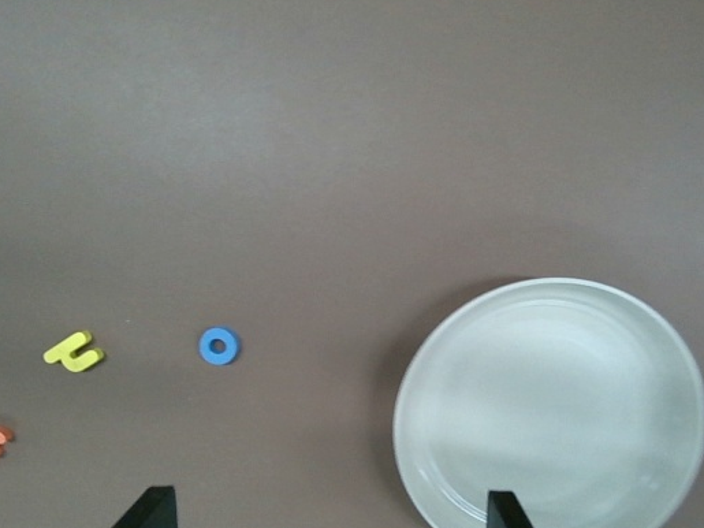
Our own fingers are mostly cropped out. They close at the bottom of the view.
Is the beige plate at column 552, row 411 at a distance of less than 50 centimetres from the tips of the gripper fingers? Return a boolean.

true

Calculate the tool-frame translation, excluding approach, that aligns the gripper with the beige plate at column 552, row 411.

13.6 centimetres to the right; 3.1 centimetres down

